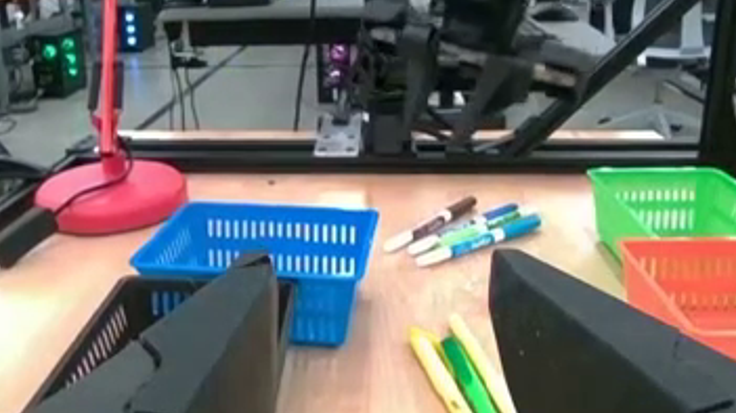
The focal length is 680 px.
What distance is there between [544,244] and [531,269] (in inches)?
20.08

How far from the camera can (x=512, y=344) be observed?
0.100m

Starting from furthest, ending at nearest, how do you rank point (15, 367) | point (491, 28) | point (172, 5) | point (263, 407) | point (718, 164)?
point (172, 5) > point (718, 164) > point (491, 28) > point (15, 367) > point (263, 407)

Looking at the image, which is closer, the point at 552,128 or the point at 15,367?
the point at 15,367

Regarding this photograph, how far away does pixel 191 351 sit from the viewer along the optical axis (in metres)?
0.072

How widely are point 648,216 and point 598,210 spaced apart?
0.159 feet

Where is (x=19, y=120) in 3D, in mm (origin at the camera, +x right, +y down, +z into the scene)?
(-2141, -525, 3978)

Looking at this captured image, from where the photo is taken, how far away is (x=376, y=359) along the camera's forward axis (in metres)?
0.436

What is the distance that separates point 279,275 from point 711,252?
11.08 inches

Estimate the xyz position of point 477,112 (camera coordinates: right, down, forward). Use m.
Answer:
(0.080, -0.071, 0.512)

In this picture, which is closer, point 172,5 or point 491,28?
point 491,28

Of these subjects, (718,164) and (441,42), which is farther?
(718,164)

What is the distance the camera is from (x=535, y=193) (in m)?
0.704

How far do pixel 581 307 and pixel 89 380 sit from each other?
0.057 m

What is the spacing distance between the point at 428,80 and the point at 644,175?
21.4cm

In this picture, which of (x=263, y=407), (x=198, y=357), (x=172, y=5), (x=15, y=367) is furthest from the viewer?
(x=172, y=5)

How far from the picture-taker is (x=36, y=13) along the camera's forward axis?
4.753 meters

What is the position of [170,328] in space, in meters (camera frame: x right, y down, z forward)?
(-0.023, 0.014, 0.078)

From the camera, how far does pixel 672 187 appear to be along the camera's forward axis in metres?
0.603

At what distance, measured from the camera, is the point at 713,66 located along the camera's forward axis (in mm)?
730

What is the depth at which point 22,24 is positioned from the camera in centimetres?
452.2

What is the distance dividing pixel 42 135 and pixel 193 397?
4.062 metres

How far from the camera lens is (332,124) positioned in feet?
2.751
